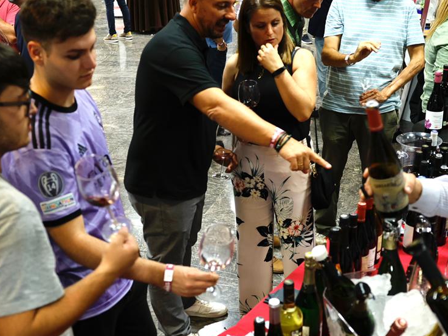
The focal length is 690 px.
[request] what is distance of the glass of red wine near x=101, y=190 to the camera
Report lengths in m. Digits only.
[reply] 1.52
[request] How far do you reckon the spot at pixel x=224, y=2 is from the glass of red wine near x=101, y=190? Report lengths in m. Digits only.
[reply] 1.02
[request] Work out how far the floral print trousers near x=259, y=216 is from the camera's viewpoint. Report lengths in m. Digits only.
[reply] 2.65
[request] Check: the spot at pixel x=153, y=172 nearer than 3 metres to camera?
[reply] yes
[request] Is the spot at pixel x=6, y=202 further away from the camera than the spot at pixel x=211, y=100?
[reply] no
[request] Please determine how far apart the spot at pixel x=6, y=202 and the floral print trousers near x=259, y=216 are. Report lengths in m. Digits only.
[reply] 1.43
